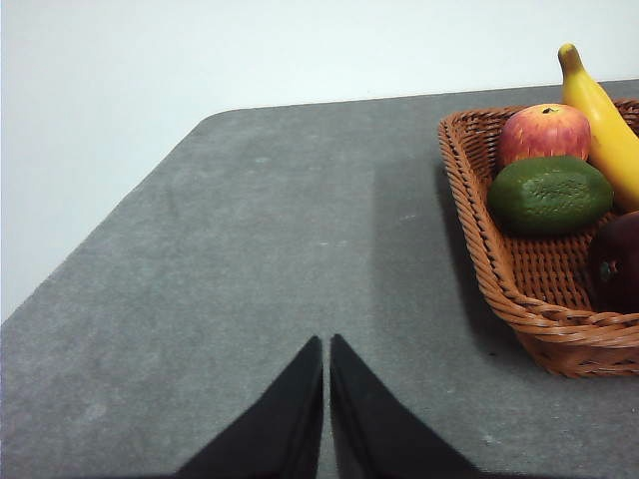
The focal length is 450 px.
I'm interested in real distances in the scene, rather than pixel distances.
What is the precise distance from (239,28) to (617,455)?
72.3 centimetres

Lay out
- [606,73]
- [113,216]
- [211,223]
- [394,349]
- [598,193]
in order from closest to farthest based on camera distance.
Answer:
[394,349], [598,193], [211,223], [113,216], [606,73]

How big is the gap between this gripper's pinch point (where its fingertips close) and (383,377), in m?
0.165

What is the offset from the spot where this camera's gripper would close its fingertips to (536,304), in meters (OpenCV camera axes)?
(0.104, 0.003, 0.105)

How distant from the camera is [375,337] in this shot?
0.305 meters

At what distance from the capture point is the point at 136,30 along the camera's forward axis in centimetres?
72.8

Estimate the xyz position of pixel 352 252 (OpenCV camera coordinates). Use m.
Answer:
(0.023, 0.011, 0.395)

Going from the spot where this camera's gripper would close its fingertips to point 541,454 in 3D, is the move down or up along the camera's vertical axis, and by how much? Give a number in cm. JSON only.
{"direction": "down", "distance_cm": 7.6}

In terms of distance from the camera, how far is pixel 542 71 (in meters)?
0.719

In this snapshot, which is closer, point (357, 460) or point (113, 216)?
point (357, 460)

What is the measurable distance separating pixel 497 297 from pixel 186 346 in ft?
0.692

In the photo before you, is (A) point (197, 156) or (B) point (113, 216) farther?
(A) point (197, 156)

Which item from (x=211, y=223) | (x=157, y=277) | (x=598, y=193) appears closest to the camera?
(x=598, y=193)

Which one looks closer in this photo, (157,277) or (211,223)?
(157,277)

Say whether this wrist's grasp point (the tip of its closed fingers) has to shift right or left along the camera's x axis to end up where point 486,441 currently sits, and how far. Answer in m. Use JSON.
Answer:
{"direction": "right", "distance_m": 0.081}

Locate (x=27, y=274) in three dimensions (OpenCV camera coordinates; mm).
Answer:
(-613, 72, 933)

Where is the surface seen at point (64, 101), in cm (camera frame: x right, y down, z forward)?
(-44.8, -23.7, 77.9)

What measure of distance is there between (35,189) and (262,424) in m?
0.944

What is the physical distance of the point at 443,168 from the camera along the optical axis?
0.517m

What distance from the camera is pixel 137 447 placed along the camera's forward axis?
258 millimetres

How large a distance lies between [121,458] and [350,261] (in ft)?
0.702

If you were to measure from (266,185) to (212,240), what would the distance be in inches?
4.82

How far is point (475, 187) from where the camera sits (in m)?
0.345

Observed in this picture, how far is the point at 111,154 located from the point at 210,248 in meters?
0.512

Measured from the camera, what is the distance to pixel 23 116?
0.787 metres

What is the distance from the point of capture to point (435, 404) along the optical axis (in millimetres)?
256

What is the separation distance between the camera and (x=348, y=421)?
8.9 centimetres
